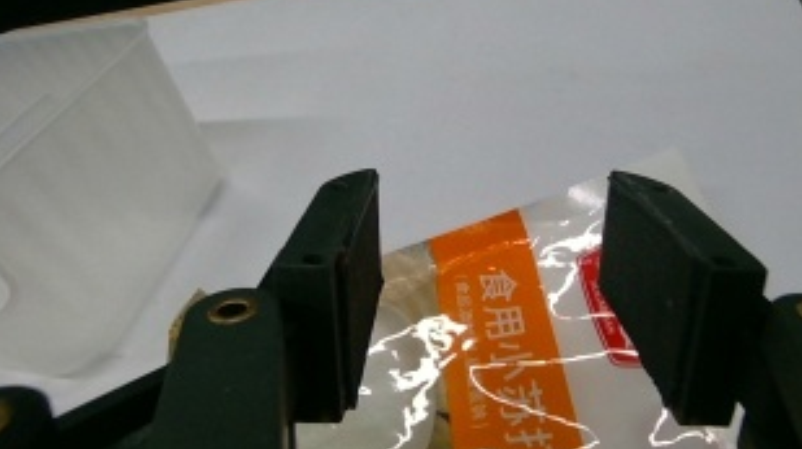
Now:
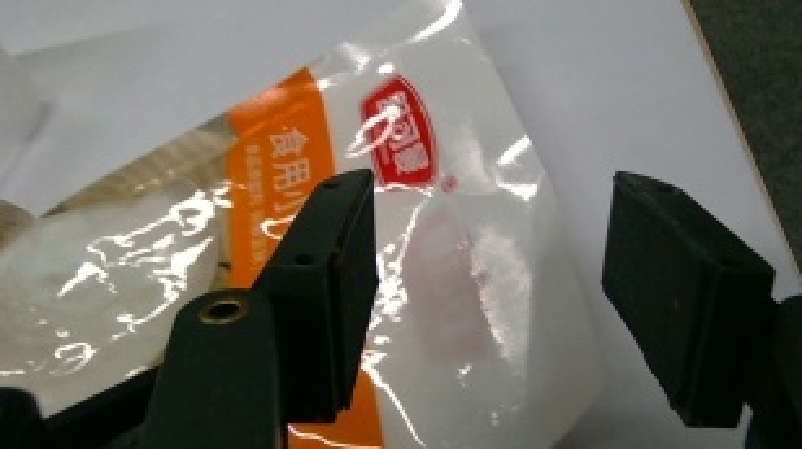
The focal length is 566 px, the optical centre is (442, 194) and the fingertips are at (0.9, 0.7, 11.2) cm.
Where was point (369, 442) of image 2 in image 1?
out of view
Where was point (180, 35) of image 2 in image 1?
[356, 133]
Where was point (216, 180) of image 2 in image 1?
[428, 316]
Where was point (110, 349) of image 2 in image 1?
out of view
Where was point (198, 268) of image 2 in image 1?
[418, 416]
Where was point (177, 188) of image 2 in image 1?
[387, 317]
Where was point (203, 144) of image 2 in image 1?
[408, 270]
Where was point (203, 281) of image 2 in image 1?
[424, 431]
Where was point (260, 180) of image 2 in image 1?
[472, 323]
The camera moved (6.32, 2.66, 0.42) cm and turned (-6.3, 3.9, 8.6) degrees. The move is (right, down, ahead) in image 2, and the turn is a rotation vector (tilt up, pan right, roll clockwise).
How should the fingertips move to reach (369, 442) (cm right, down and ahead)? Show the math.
Same point in image 1: out of view, so can't triangulate
Depth by eye ≈ 13.8 cm
Right of the camera = (x - centre x) × depth / focal length = (369 - 442) × 13.8 / 566 = -1.8 cm
Down from the camera = (y - centre y) × depth / focal length = (442 - 194) × 13.8 / 566 = 6.0 cm
From the fingertips = (right, down, depth) - fingertips = (-1.8, 6.0, 13.8) - (0.9, 0.7, 11.2) = (-2.7, 5.3, 2.6) cm
Between the fingers? no
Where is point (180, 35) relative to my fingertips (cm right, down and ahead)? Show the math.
Same point in image 1: (356, 133)
Lens distortion: small
Corrected for the turn = (356, 133) rotated by (6.3, -3.9, -8.6) degrees = (301, 85)
Shift in x = 301 - 180 = 121 px
Pixels from centre = 301 - 442 = -141 px
Depth = (focal length × move right - pixels from centre × move ahead) / shift = (566 × 6.32 - (-141) × 0.42) / 121 = (3577.12 - (-59.22)) / 121 = 3636.34 / 121 = 30.1 cm
Right of the camera ≈ -14.1 cm
Down from the camera ≈ -8.5 cm
From the fingertips = (right, down, depth) - fingertips = (-14.1, -8.5, 30.1) - (0.9, 0.7, 11.2) = (-15.0, -9.2, 18.9) cm
Between the fingers? no
